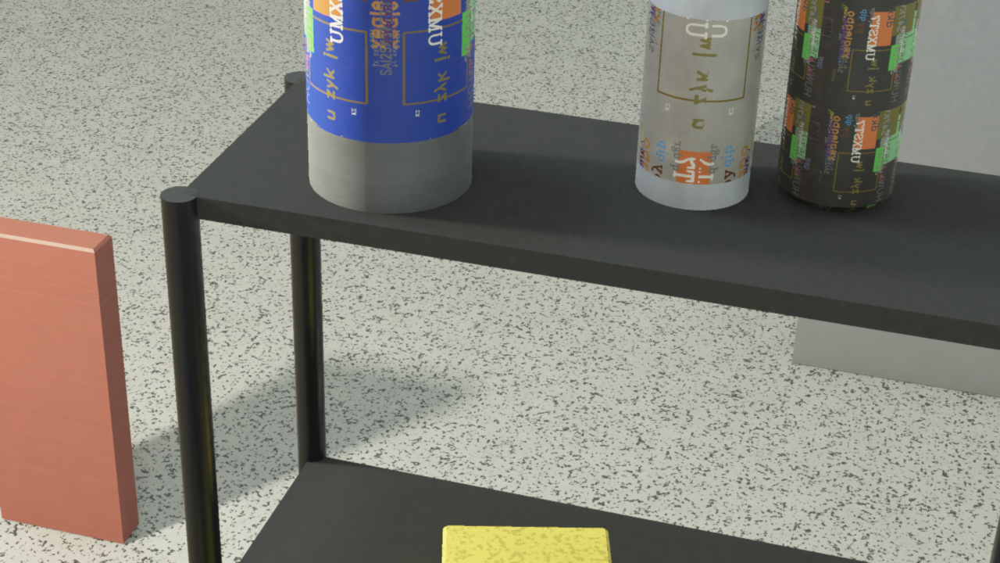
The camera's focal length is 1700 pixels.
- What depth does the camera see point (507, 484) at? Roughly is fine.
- 2.9 meters
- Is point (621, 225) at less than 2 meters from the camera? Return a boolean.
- true
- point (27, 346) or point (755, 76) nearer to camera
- point (755, 76)
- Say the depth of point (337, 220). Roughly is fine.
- 0.9 meters
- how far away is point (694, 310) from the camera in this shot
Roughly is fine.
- 3.5 meters
